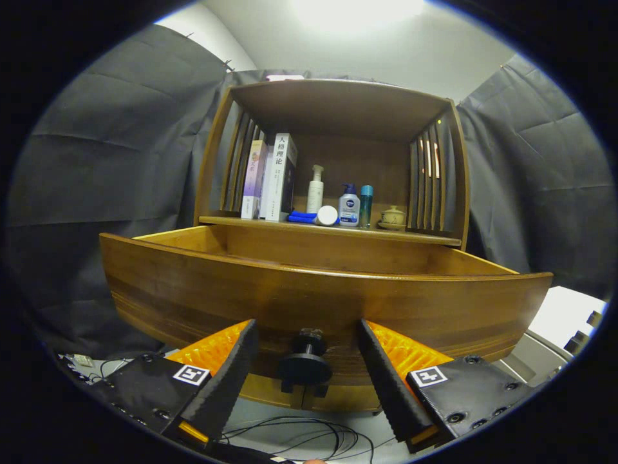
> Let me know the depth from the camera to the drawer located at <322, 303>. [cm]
Approximately 14.0 cm.
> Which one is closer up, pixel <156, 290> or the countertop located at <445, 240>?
The closer one is pixel <156, 290>.
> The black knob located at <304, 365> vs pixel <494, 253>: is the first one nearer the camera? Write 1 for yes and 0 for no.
1
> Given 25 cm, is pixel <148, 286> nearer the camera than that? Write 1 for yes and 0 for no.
1
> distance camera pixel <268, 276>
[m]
0.141 m from the camera.
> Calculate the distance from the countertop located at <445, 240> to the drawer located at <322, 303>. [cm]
Roughly 32.1 cm in a straight line.
